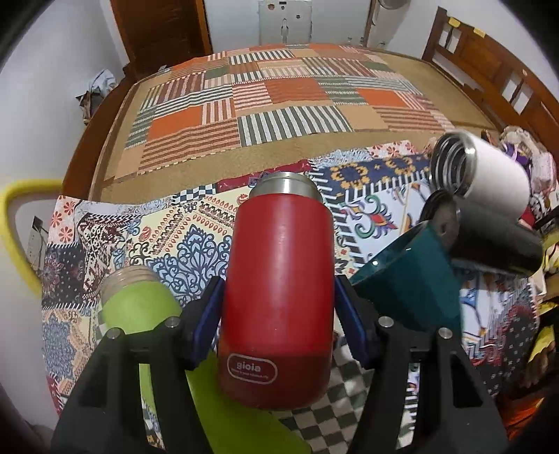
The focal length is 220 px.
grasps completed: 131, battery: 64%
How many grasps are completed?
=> 131 grasps
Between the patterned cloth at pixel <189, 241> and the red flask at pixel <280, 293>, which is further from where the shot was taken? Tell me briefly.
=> The patterned cloth is deeper.
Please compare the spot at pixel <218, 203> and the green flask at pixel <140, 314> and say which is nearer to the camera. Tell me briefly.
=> I'd say the green flask at pixel <140, 314>.
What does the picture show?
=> A black two-fingered gripper is at a red bottle with a silver top, among green, teal, black and white bottles on a colourful patterned cloth.
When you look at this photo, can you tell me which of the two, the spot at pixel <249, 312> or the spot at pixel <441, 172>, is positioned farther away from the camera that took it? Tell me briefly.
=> The spot at pixel <441, 172> is deeper.
